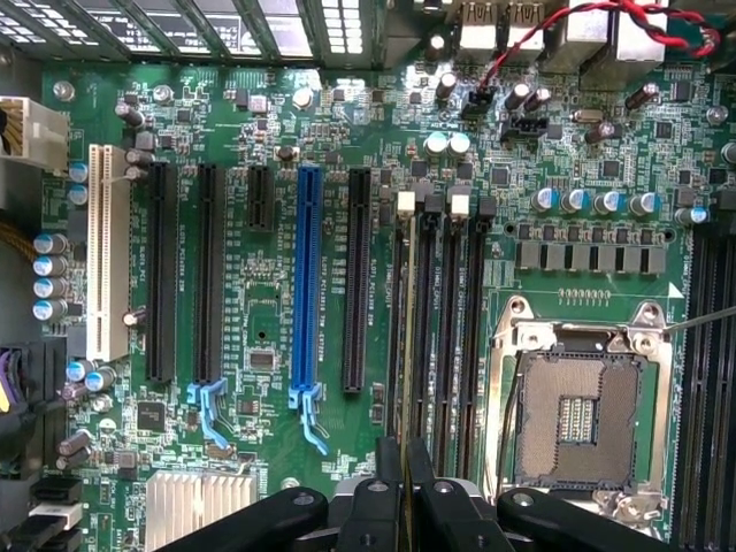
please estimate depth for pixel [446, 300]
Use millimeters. 190
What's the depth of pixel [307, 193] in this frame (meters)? 0.182
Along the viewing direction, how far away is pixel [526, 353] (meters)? 0.191
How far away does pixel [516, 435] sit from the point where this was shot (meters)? 0.192
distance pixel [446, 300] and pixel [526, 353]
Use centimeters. 4.1
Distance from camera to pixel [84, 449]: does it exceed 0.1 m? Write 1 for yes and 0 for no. 1
